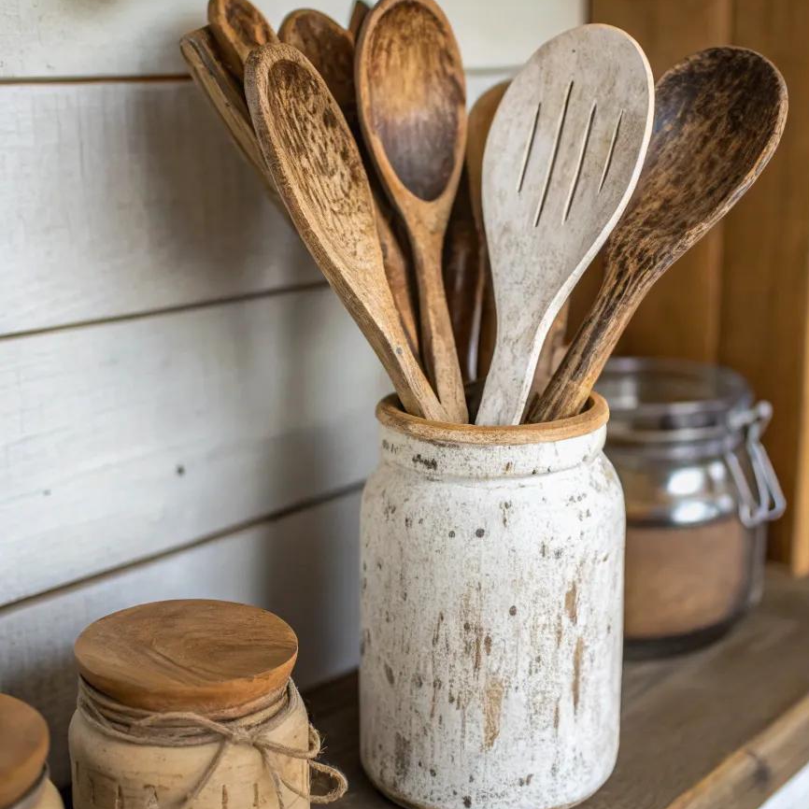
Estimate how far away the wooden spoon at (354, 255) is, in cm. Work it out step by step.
Edges: (269, 43), (420, 418)
Real span parallel to the image plane ~ 20.4 cm
Apparent span = sqrt((420 - 269)**2 + (418 - 43)**2) = 404 px
Focal length ~ 1350 px
Distance = focal length * real span / apparent span = 1350 * 20.4 / 404 = 68.2 cm
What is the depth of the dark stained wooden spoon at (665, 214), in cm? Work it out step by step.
Edges: (719, 46), (573, 417)
Real span parallel to the image plane ~ 22.3 cm
Apparent span = sqrt((719 - 573)**2 + (417 - 46)**2) = 399 px
Distance = focal length * real span / apparent span = 1350 * 22.3 / 399 = 75.5 cm
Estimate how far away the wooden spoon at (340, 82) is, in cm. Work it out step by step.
Edges: (283, 20), (418, 337)
Real span parallel to the image plane ~ 19.7 cm
Apparent span = sqrt((418 - 283)**2 + (337 - 20)**2) = 345 px
Distance = focal length * real span / apparent span = 1350 * 19.7 / 345 = 77.1 cm
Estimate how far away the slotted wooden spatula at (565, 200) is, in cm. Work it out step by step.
Edges: (630, 39), (477, 426)
Real span parallel to the image plane ~ 22.5 cm
Apparent span = sqrt((630 - 477)**2 + (426 - 39)**2) = 416 px
Distance = focal length * real span / apparent span = 1350 * 22.5 / 416 = 73.0 cm
